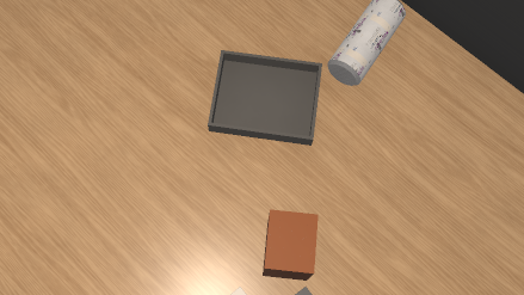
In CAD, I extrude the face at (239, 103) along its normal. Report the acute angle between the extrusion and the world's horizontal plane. 90 deg
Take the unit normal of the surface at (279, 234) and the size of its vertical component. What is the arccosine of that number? 0 deg
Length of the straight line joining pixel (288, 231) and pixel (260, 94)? 9.0 in
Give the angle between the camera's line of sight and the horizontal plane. 72 deg
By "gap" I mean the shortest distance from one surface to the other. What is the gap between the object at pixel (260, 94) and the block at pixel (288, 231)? 4.5 in
